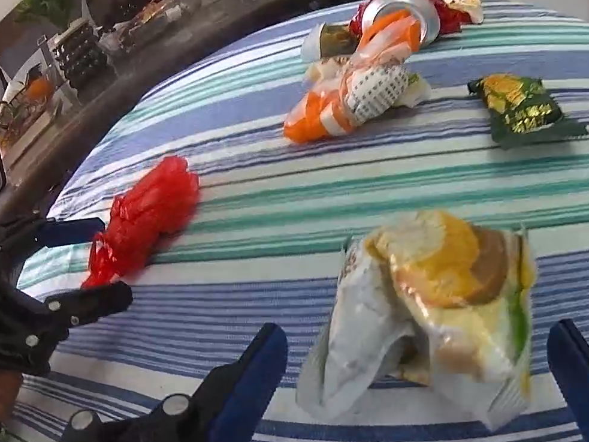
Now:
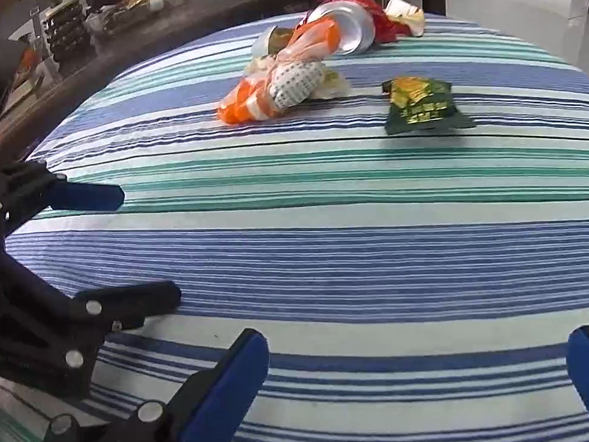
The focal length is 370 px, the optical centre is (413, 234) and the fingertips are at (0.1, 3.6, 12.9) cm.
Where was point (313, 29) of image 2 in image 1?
[390, 29]
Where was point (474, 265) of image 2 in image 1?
out of view
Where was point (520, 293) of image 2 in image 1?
out of view
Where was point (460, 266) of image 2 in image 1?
out of view
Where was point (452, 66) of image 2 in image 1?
[527, 57]
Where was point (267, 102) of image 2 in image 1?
[346, 116]
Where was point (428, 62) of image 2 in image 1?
[500, 54]
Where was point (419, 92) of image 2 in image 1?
[516, 93]
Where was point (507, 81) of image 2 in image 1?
[587, 71]
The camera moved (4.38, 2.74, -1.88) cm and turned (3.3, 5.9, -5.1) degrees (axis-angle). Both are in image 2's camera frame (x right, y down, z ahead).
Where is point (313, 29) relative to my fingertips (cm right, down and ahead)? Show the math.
In image 1: (390, 29)
Lens distortion: too large to triangulate
Depth ~ 21.6 cm
Right of the camera ~ -6.8 cm
Down from the camera ~ -13.8 cm
Offset = (right, down, depth) - fingertips = (-6.8, -13.8, 21.6) - (0.1, 3.6, 12.9) = (-6.9, -17.4, 8.7) cm
Between the fingers? no
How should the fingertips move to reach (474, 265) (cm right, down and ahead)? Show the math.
In image 1: out of view, so can't triangulate
Depth ~ 16.5 cm
Right of the camera = (x - centre x) * depth / focal length = (474 - 413) * 16.5 / 370 = 2.7 cm
Down from the camera = (y - centre y) * depth / focal length = (265 - 234) * 16.5 / 370 = 1.4 cm
Offset = (right, down, depth) - fingertips = (2.7, 1.4, 16.5) - (0.1, 3.6, 12.9) = (2.6, -2.2, 3.6) cm
Between the fingers? no
